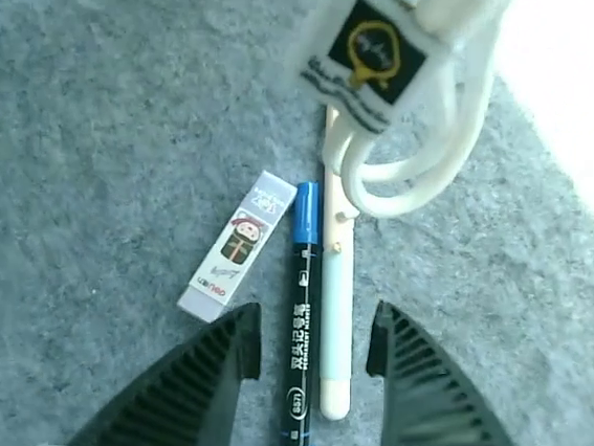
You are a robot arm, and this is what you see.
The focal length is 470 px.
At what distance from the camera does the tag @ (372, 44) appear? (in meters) About 0.089 meters.
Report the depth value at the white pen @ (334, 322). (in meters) About 0.178 meters.
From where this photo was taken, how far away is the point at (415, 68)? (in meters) About 0.088 meters.
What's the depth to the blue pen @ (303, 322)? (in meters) About 0.177 meters.
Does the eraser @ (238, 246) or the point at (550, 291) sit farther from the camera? The point at (550, 291).
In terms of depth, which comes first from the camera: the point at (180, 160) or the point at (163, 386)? The point at (163, 386).
